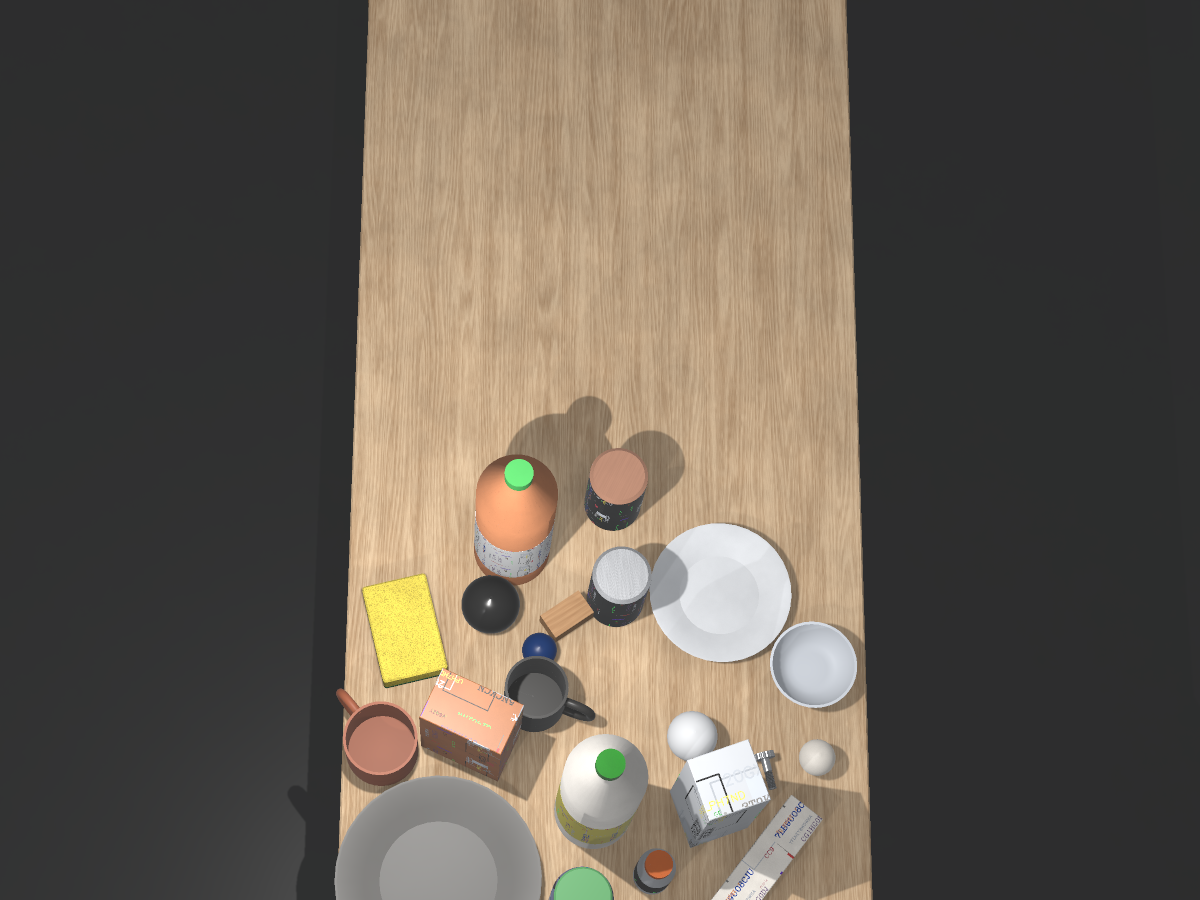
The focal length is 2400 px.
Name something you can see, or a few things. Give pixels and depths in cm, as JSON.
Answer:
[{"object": "ball", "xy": [817, 757], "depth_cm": 268.7}, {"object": "bolt", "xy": [767, 767], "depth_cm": 270.4}]

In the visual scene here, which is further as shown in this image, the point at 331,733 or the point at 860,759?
the point at 331,733

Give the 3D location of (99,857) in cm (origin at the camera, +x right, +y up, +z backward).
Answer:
(-73.9, -60.1, -353.5)

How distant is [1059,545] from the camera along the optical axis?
3765 millimetres

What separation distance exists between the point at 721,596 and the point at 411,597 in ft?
1.177

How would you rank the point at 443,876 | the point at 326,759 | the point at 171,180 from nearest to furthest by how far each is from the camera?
1. the point at 443,876
2. the point at 326,759
3. the point at 171,180

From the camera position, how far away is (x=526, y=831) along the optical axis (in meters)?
2.662

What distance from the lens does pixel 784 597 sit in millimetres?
2764

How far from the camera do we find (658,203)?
2.917 m

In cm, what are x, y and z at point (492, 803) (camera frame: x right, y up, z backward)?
(-12.0, -39.4, -267.2)

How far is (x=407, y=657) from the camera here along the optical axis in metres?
2.698

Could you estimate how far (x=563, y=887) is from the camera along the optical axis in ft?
8.292

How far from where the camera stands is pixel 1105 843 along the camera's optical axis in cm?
363.1

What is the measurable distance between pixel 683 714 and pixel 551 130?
2.452 ft

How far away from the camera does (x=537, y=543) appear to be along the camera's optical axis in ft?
8.571

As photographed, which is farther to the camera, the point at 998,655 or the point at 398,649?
the point at 998,655

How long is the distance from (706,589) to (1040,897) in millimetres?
1111

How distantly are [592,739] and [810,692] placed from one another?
0.368 meters
